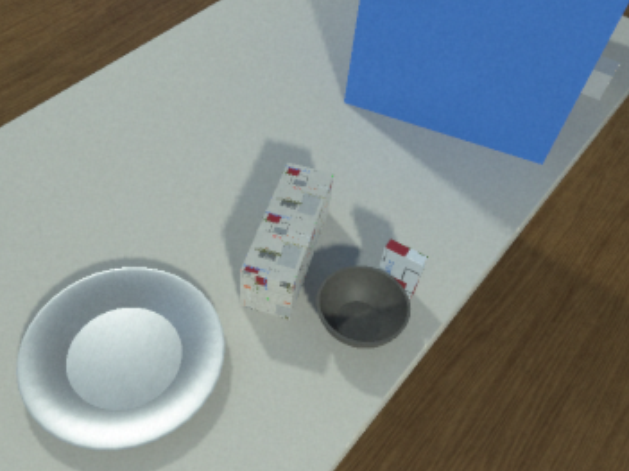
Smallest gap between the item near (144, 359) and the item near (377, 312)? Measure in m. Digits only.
0.090
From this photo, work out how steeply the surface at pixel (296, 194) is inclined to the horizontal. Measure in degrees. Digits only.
0
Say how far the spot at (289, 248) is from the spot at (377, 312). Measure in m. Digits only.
0.111
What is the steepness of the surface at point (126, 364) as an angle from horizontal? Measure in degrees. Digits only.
0
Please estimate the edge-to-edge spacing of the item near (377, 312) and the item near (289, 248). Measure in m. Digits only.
0.020
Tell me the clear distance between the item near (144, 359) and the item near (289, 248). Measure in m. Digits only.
0.028
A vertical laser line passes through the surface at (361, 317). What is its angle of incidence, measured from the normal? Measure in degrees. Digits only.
0
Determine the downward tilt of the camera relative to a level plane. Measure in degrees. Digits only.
50
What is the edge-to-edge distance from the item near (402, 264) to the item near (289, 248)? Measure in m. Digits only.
0.069
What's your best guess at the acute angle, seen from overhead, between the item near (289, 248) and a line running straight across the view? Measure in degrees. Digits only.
75
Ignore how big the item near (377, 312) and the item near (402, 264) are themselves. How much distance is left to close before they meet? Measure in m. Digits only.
0.006
